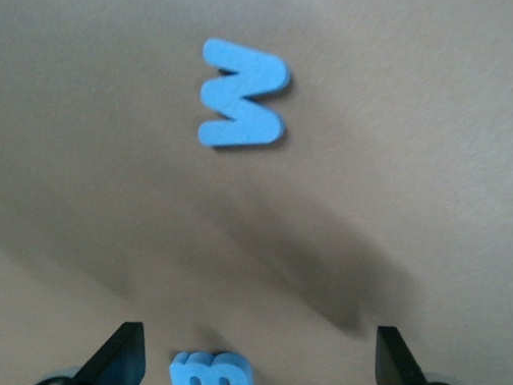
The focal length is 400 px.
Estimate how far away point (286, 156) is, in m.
0.15
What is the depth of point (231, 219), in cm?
16.4
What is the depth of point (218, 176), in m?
0.16
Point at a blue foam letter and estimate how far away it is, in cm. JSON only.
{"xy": [261, 73], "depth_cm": 14.1}
